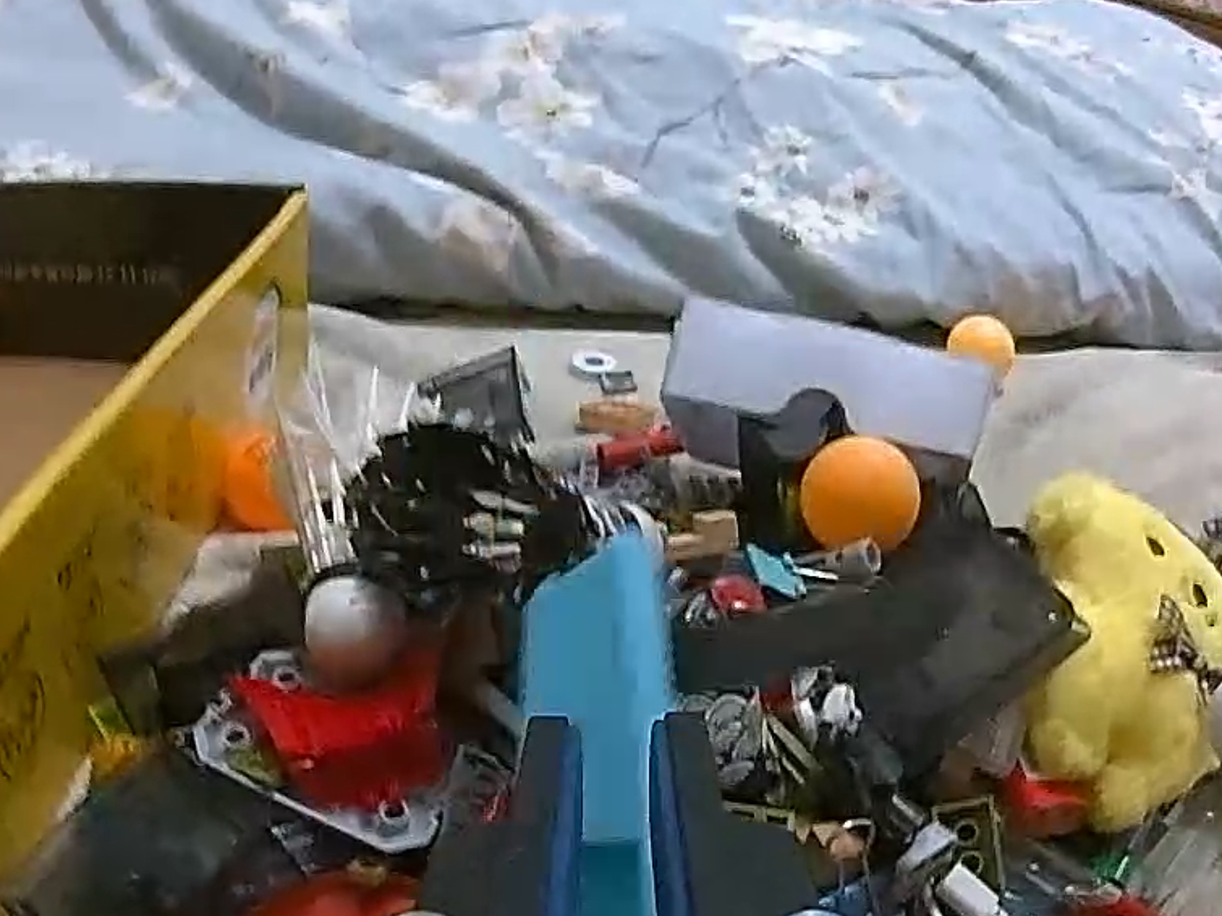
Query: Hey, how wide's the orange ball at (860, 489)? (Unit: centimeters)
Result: Roughly 3.9 cm.
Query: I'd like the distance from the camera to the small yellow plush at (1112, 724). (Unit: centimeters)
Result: Roughly 21.9 cm.
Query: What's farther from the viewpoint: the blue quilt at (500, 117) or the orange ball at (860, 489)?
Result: The blue quilt.
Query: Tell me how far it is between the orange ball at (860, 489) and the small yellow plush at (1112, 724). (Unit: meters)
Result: Roughly 0.116 m.
